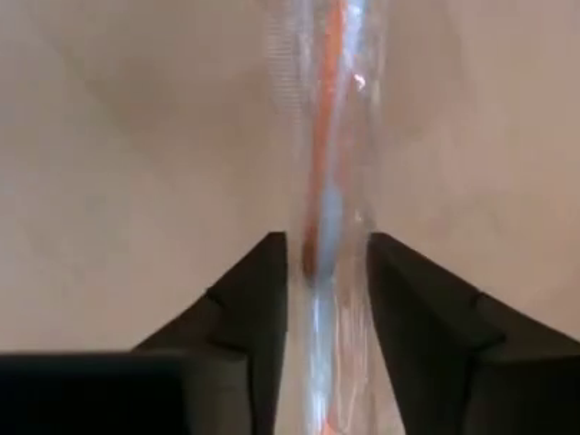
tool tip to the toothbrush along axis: 3.4 centimetres
